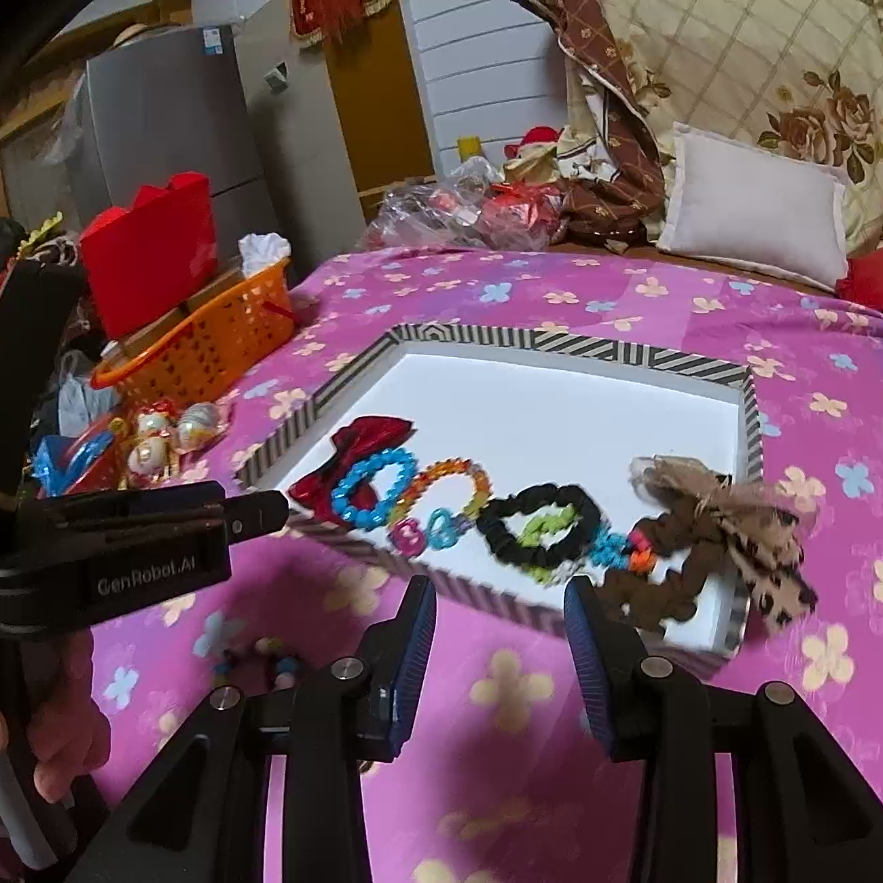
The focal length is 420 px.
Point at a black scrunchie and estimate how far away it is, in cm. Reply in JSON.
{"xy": [528, 501], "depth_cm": 24.5}
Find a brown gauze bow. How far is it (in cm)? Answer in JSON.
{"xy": [713, 516], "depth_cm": 17.4}
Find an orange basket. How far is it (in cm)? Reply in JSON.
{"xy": [196, 363], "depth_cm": 41.1}
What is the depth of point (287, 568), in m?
0.25
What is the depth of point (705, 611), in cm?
18.2
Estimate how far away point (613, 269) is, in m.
0.54
